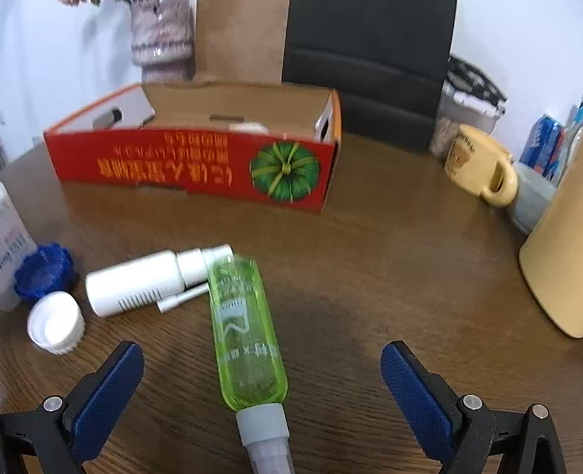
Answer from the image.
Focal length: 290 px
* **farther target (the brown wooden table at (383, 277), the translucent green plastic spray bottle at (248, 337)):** the brown wooden table
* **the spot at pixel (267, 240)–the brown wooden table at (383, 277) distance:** 3.7 in
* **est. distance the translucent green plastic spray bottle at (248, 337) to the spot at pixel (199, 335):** 1.8 in
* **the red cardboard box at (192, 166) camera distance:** 9.3 in
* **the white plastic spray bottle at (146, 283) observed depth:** 5.9 in
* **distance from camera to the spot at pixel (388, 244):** 9.3 in
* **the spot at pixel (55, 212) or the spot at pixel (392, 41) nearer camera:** the spot at pixel (55, 212)
